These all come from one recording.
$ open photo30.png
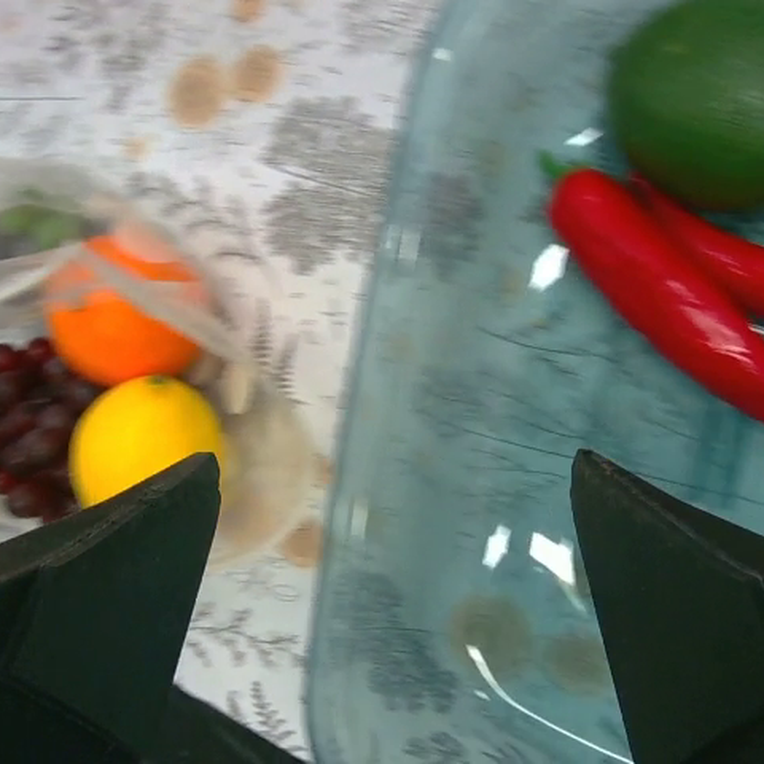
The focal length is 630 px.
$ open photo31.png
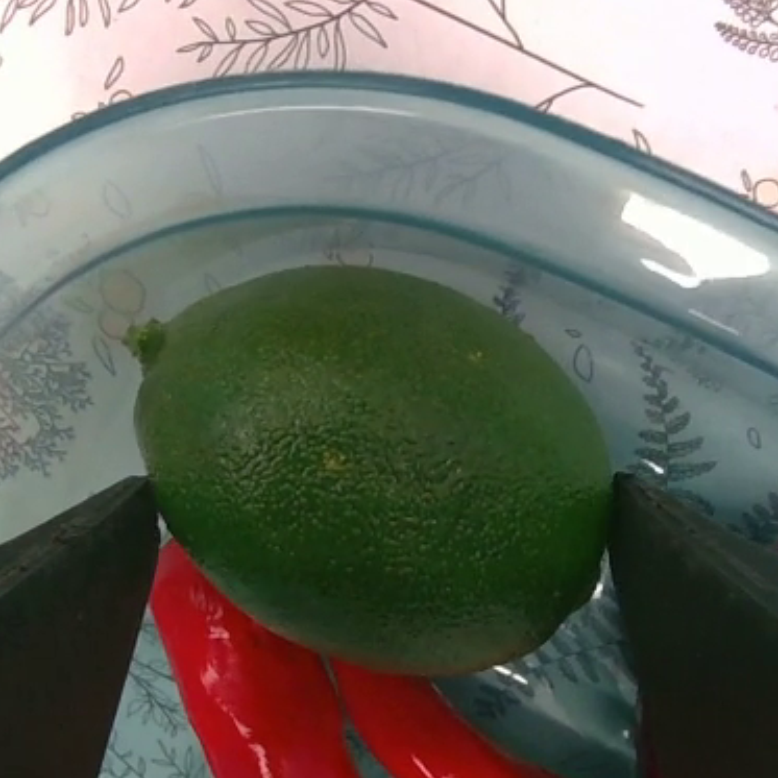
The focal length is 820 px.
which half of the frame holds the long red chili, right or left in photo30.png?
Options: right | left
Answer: right
